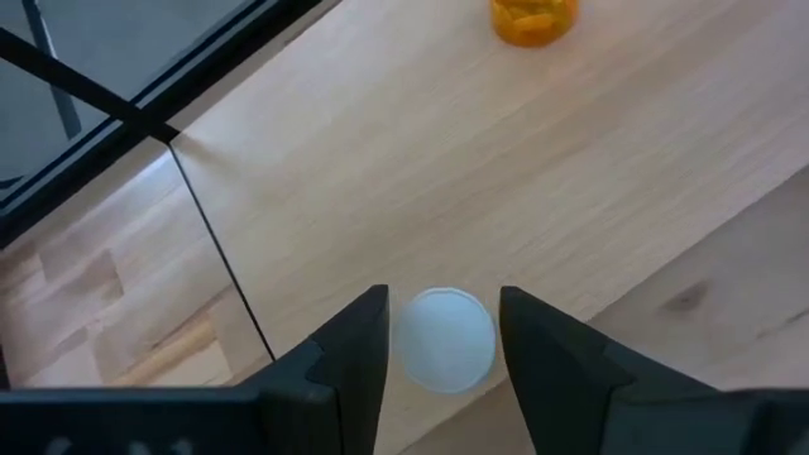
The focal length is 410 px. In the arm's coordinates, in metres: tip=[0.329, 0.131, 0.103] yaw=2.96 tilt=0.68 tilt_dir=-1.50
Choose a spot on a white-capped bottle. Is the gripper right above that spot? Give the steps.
White-capped bottle: at (444, 338)
Spot straight below the gripper: (446, 302)
Error right in the image ≈ 0.000 m
Error up in the image ≈ -0.009 m
Image right, in the arm's axes = (cos(yaw), sin(yaw)) = (cos(2.96), sin(2.96)) = (-0.984, 0.181)
Image up, in the arm's axes = (-sin(yaw), cos(yaw)) = (-0.181, -0.984)
Move = error right × image right + error up × image up = 0.000 × (-0.984, 0.181) + (-0.009) × (-0.181, -0.984) = (0.002, 0.009) m
Target = tip + move = (0.329, 0.131) + (0.002, 0.009) = (0.331, 0.140) m
Distance to move = √(0.002² + 0.009²) = 0.009 m
Lined up (within 0.02 m)? 0.009 < 0.02, so yes
